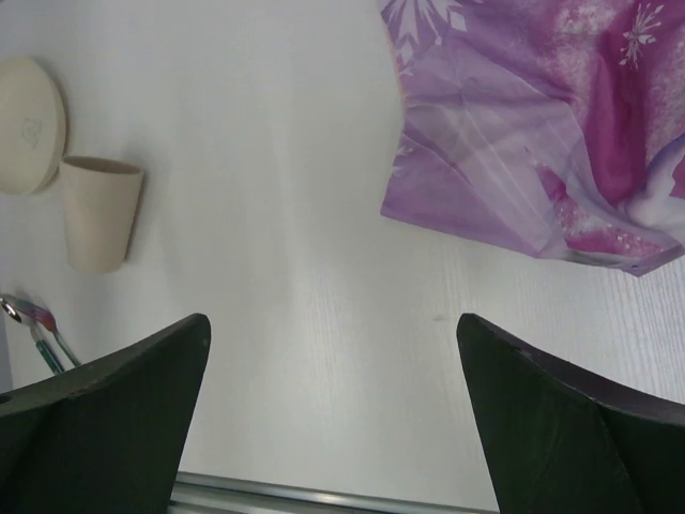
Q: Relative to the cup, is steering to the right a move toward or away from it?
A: away from
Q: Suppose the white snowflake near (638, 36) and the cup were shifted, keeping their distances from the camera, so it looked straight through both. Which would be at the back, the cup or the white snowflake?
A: the cup
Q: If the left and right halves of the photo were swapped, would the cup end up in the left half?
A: no
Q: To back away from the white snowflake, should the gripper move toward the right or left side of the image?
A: left
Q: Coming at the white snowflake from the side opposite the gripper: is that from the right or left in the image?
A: right
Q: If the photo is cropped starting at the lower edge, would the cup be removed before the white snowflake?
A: yes
